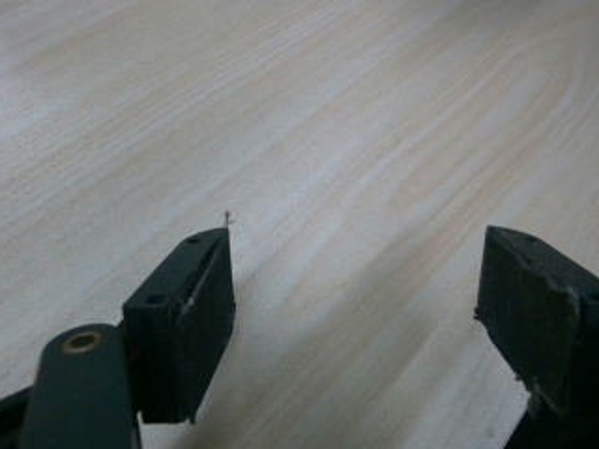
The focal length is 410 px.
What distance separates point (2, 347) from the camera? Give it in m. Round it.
roughly 0.10 m

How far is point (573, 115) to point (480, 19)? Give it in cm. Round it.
roughly 6 cm

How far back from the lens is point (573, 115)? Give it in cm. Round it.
roughly 16 cm

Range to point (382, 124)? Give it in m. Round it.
roughly 0.15 m

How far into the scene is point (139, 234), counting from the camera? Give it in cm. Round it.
roughly 12 cm

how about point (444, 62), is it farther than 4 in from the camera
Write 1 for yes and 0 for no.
1

